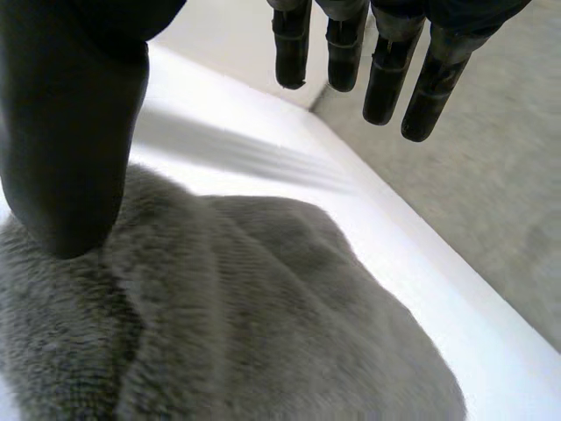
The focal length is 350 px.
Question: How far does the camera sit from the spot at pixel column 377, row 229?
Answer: ~20.8 inches.

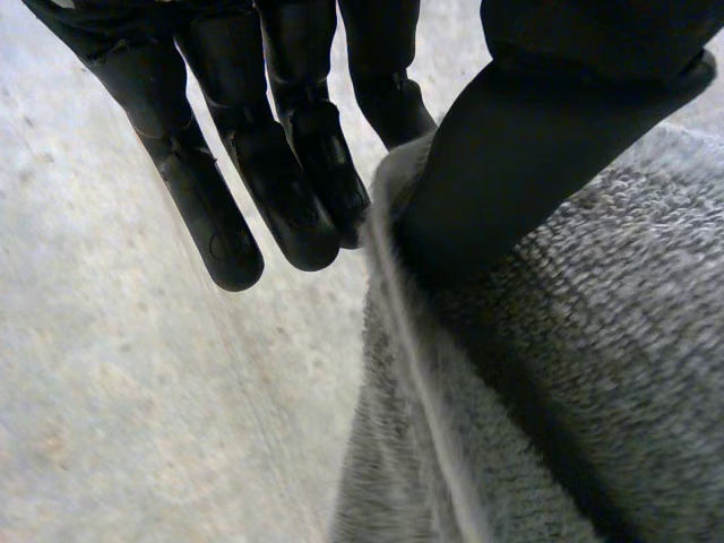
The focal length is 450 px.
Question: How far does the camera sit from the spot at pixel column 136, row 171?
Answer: ~26.8 inches.

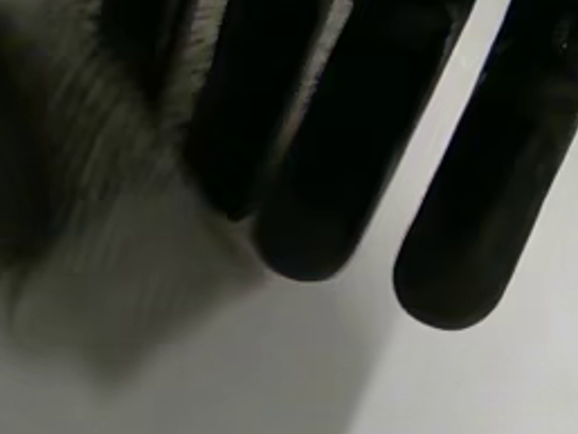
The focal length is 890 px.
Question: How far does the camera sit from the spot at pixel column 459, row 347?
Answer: ~7.7 inches.

